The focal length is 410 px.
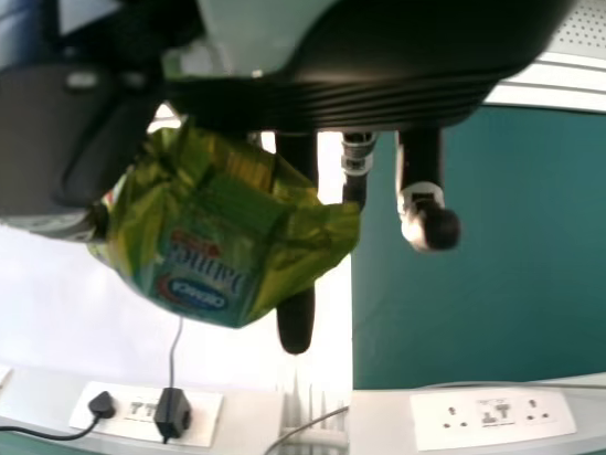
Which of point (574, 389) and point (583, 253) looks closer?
point (574, 389)

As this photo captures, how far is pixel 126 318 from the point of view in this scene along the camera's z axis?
663 mm

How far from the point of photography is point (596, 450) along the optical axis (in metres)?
0.410

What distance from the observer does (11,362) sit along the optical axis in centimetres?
66.7

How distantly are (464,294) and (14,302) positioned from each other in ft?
2.689

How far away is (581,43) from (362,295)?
677mm

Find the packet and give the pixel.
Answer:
[231, 234]

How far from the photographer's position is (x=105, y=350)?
0.653 metres

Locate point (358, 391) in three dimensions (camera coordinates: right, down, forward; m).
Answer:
(0.079, 0.238, 0.571)

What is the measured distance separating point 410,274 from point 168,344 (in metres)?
0.403

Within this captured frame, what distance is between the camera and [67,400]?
0.577 m

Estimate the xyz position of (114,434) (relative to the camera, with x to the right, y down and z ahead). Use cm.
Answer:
(-27.0, 29.0, 51.2)

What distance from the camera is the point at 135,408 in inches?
21.81

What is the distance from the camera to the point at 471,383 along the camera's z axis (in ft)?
1.785

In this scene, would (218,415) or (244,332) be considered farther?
(244,332)

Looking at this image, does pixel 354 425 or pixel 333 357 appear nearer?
pixel 354 425

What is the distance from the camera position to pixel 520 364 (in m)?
0.553

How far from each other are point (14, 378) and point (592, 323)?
98.6cm
